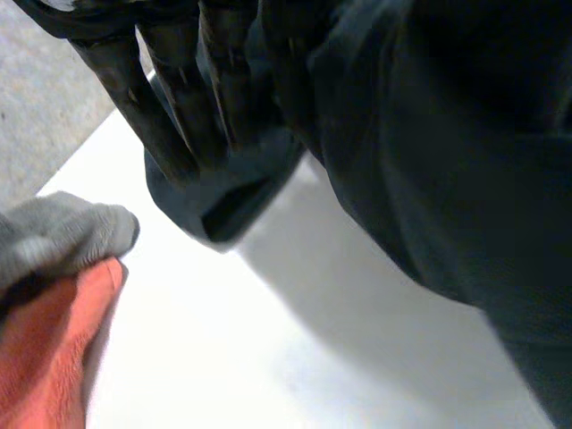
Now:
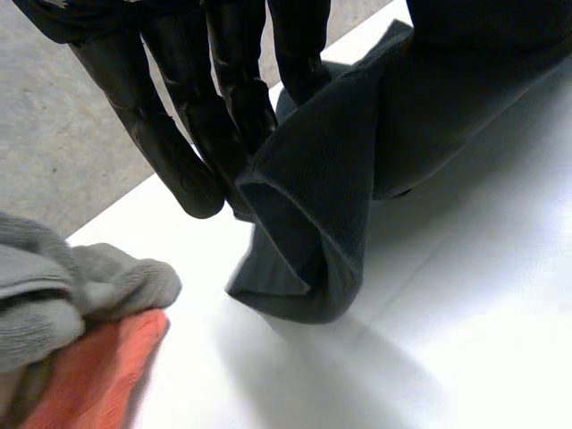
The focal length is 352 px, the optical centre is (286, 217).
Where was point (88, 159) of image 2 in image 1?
[39, 98]
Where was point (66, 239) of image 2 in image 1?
[36, 193]
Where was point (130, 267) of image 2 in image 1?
[73, 217]
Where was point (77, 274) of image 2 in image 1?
[9, 232]
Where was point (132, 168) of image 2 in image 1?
[92, 102]
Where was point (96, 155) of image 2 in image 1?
[47, 93]
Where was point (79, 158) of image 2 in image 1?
[28, 98]
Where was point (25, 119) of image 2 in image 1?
out of view
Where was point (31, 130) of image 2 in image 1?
out of view
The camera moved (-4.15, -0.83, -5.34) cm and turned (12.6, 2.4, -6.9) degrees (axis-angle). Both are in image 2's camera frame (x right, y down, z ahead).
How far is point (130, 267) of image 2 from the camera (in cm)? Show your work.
Match in image 1: (73, 217)
Lens distortion: small
With the camera's turn undone = (73, 217) rotated by (-12.6, -2.4, 6.9) degrees = (45, 269)
Shift in x = 45 − 130 = -85 px
Pixels from centre = 45 − 286 = -241 px
Depth = (focal length × move right − pixels from centre × move ahead) ÷ shift = (352 × (-4.15) − (-241) × (-5.34)) ÷ (-85) = (-1460.8 − 1286.94) ÷ (-85) = -2747.74 ÷ (-85) = 32.3 cm
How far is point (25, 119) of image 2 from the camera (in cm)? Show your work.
Match in image 1: out of view, so can't triangulate
Depth by eye ≈ 52.3 cm
